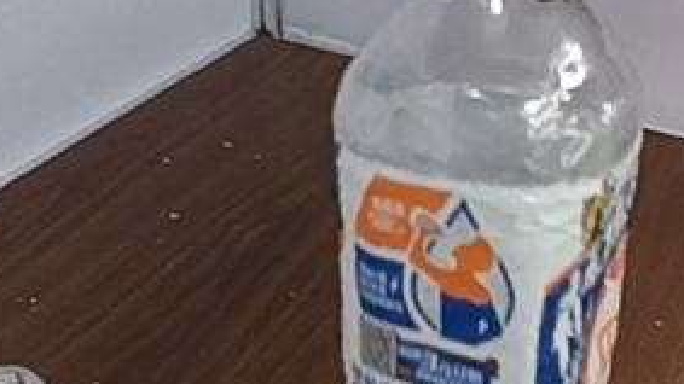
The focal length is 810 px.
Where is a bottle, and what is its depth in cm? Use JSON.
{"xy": [489, 136], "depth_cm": 14.8}
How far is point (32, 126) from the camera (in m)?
0.68
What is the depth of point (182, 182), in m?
0.66
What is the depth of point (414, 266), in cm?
15.7
